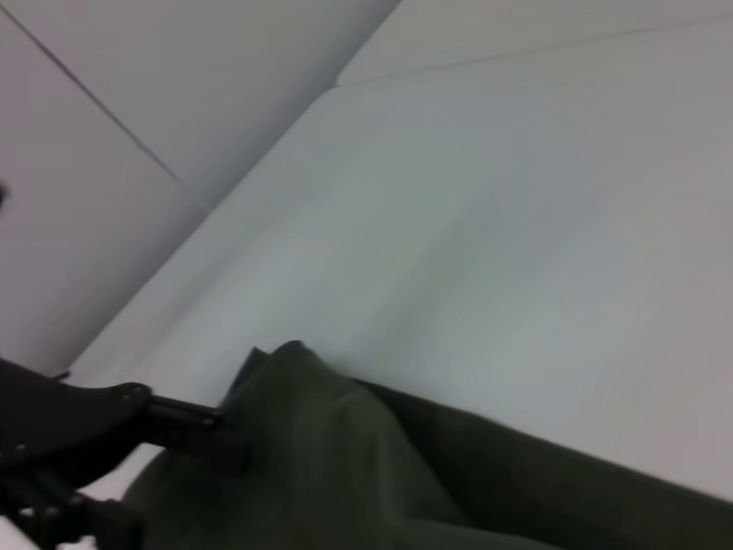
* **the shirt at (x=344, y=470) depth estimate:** 10.8 in
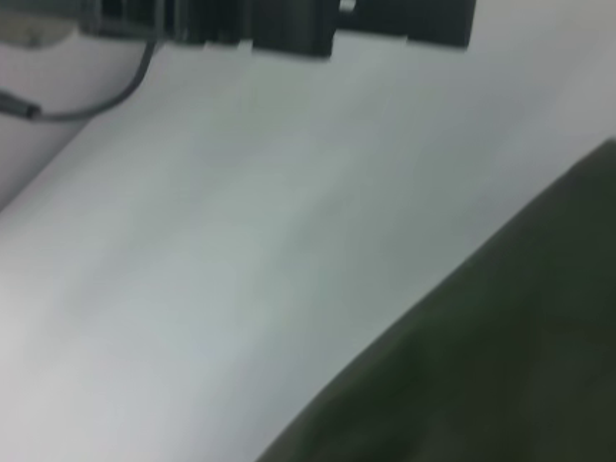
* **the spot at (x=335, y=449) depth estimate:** 11.1 in
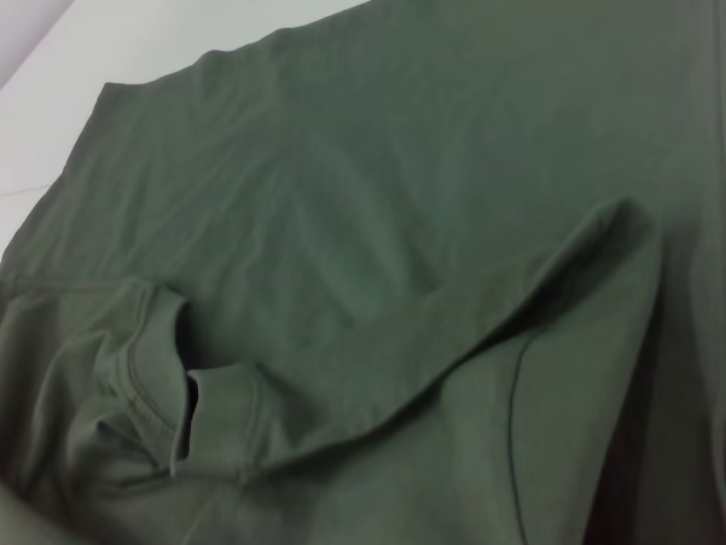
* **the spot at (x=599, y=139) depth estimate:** 13.3 in
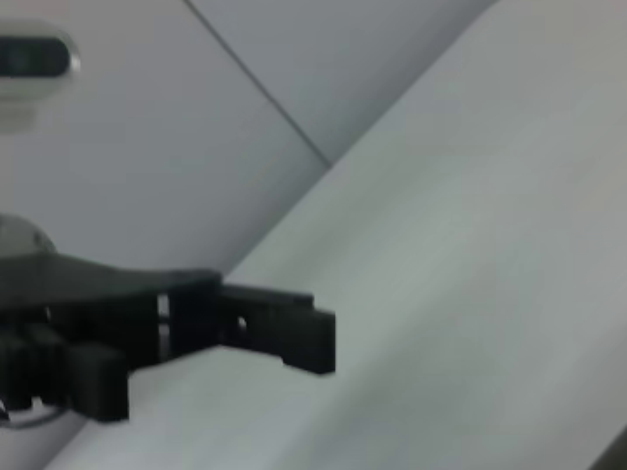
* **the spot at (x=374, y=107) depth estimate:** 35.6 in
